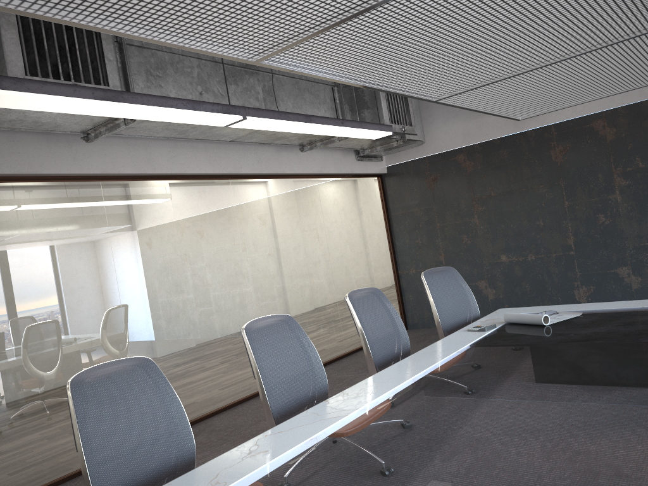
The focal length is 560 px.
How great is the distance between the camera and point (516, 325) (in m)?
3.83

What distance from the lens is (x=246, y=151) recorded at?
631 centimetres

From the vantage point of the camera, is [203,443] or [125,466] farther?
[203,443]

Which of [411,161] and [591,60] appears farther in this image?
[411,161]

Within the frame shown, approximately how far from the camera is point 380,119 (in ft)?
20.6

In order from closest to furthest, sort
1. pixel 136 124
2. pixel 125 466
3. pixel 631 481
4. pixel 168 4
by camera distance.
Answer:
pixel 631 481, pixel 168 4, pixel 125 466, pixel 136 124

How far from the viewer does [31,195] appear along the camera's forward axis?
4.52m

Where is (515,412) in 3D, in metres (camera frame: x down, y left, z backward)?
(0.65, -0.74, -2.16)

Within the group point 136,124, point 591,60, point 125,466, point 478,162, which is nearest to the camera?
point 125,466

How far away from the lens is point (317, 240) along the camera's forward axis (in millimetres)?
7297

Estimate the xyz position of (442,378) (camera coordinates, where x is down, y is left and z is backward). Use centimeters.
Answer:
(68, -59, -281)

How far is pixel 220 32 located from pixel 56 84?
1293 mm

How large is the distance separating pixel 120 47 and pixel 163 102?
105cm

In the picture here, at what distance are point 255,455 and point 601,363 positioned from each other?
164cm

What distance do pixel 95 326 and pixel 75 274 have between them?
1.57ft

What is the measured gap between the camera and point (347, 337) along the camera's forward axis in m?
7.50

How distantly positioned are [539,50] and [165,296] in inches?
154

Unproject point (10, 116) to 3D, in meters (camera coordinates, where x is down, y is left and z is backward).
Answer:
(-0.83, 2.06, -3.68)

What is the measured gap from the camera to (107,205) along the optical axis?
5031 millimetres

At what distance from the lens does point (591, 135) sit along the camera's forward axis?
269 inches

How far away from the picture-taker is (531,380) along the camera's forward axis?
2.54 metres

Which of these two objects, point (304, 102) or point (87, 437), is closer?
point (87, 437)

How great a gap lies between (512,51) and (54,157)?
3612mm
